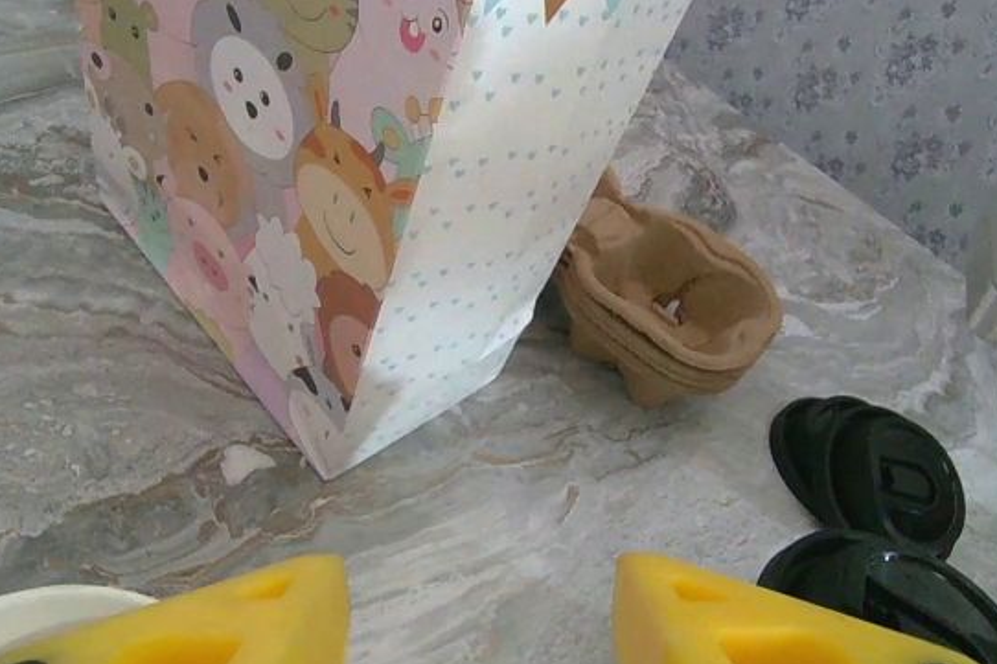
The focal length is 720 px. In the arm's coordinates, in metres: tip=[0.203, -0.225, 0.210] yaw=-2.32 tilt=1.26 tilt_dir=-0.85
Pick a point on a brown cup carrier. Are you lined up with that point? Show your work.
Brown cup carrier: at (674, 298)
Where the gripper would land if it went straight down: below the image
Offset right in the image ≈ 0.163 m
Offset up in the image ≈ 0.271 m
Image right, in the arm's axes = (cos(yaw), sin(yaw)) = (cos(-2.32), sin(-2.32)) = (-0.681, -0.732)
Image up, in the arm's axes = (-sin(yaw), cos(yaw)) = (0.732, -0.681)
Move = offset right · image right + offset up · image up = 0.163 · (-0.681, -0.732) + 0.271 · (0.732, -0.681) = (0.087, -0.304) m
Goal = tip + move = (0.203, -0.225) + (0.087, -0.304) = (0.290, -0.529) m
Distance to move = √(0.087² + (-0.304)²) = 0.316 m
Lined up (within 0.02 m)? 0.316 ≥ 0.02, so no
